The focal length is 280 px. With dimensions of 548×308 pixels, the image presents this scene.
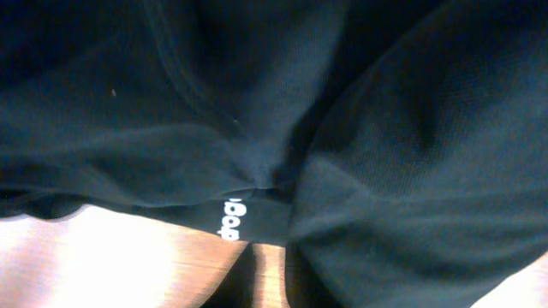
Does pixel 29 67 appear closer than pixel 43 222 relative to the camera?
Yes

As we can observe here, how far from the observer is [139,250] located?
8.46 inches

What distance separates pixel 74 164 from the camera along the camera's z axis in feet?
0.448

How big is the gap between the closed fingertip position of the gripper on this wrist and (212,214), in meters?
0.080

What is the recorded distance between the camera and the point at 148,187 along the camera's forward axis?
0.141 meters

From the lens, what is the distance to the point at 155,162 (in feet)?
0.449

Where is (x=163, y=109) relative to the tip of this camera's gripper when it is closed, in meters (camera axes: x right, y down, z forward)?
(-0.045, -0.053, 0.020)

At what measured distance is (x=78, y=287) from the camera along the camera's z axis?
24.4 cm

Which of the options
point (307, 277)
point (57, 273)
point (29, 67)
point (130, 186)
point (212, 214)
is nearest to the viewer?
point (307, 277)

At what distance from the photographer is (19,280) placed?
24.9 cm

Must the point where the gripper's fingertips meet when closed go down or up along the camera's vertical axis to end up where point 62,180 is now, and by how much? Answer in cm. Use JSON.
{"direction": "up", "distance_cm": 2.1}

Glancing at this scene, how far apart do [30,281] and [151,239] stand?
0.463 ft

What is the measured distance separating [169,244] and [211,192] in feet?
0.305

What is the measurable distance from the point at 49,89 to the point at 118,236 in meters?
0.137

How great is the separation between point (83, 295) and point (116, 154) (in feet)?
0.642

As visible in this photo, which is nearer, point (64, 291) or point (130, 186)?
point (130, 186)

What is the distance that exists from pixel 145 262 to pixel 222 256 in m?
0.066

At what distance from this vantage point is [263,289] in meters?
0.215

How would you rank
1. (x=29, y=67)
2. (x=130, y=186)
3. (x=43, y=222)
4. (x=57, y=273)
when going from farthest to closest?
(x=57, y=273), (x=43, y=222), (x=130, y=186), (x=29, y=67)

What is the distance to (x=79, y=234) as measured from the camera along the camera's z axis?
21.6 cm

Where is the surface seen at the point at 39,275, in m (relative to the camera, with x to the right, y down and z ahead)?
(-0.204, 0.108, 0.243)

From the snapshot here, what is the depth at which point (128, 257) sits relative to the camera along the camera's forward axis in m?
0.220

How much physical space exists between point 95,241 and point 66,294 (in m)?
0.084

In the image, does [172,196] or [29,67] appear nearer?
[29,67]

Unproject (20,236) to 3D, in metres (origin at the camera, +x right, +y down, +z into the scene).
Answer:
(-0.205, 0.068, 0.224)

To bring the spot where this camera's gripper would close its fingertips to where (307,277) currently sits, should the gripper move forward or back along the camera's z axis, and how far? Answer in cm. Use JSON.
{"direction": "back", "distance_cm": 2.9}

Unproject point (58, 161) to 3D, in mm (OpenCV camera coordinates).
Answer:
(-105, 4, 135)
